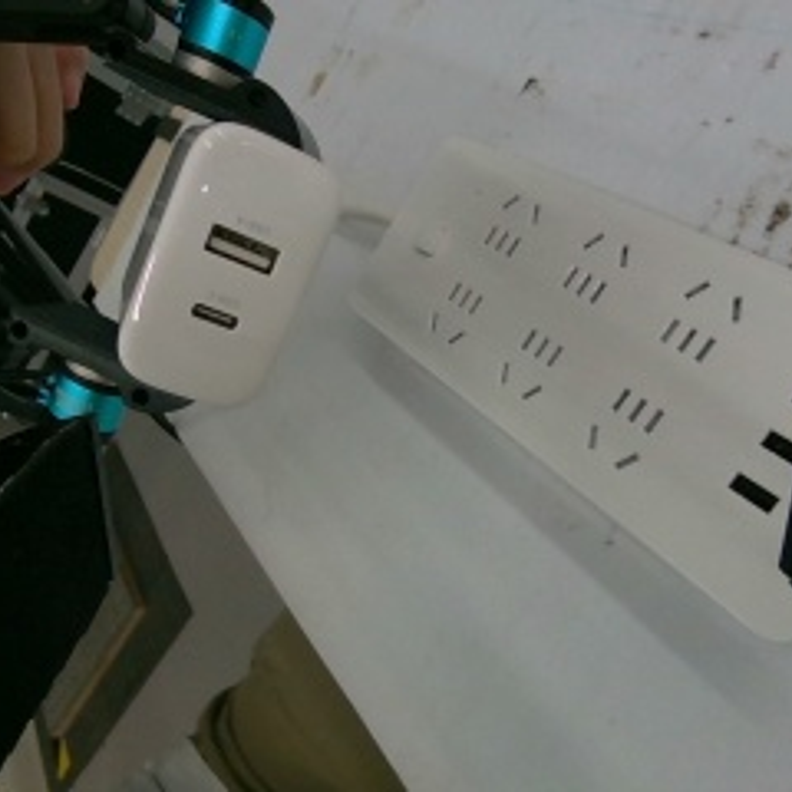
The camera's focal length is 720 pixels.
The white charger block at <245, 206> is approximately 29mm in width.
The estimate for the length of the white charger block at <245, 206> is 46mm.
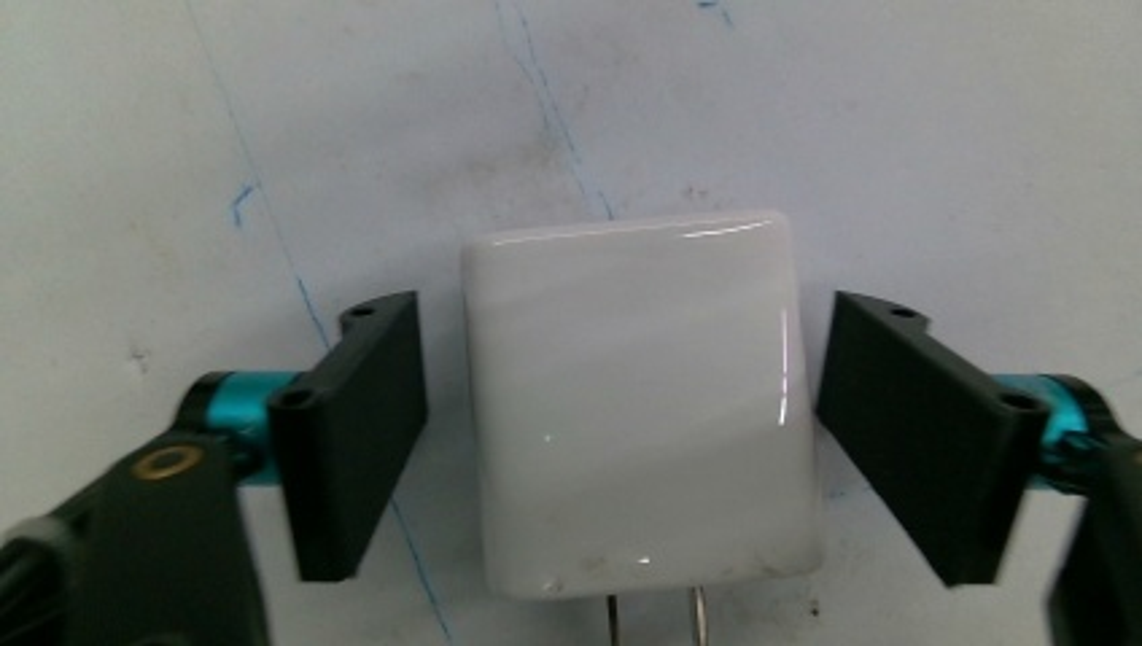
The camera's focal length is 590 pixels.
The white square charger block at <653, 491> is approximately 45mm in width.
